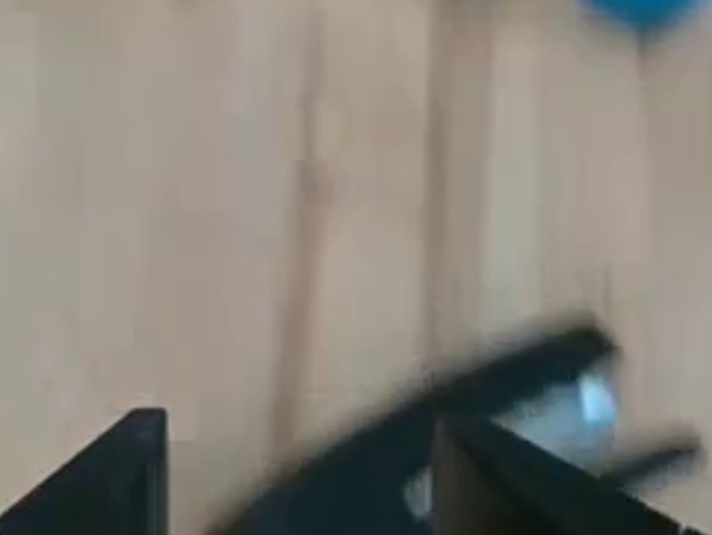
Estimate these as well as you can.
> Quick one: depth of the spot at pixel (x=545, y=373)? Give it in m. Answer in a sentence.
From where the picture was taken, the spot at pixel (x=545, y=373) is about 0.299 m away.
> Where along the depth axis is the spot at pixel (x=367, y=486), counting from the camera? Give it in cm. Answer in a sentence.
The spot at pixel (x=367, y=486) lies at roughly 26.2 cm from the camera.
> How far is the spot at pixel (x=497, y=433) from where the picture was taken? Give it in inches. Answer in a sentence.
The spot at pixel (x=497, y=433) appears at a camera distance of 4.1 in.
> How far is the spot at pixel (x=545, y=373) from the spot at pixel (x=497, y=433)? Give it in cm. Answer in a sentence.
The spot at pixel (x=497, y=433) lies at a distance from the spot at pixel (x=545, y=373) of about 20.1 cm.
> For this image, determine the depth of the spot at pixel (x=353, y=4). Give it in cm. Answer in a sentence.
The distance between the lens and the spot at pixel (x=353, y=4) is 37.4 cm.
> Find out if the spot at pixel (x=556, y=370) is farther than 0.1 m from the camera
Yes
